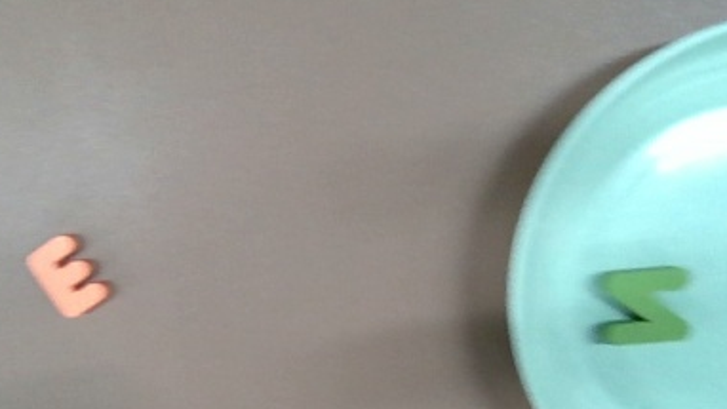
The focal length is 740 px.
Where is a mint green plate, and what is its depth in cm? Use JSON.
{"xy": [562, 375], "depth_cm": 29.1}
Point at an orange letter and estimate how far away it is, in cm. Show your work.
Position in the image: (65, 278)
Opposite edges: (44, 242), (92, 310)
Size in the image = √((92 - 44)² + (310 - 242)²) = 83 px
Real size ≈ 3.4 cm
Distance from the camera = focal length · real size / size in the image = 740 · 3.4 / 83 = 30.3 cm
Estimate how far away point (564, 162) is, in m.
0.269
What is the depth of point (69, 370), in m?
0.317
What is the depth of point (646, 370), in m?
0.298
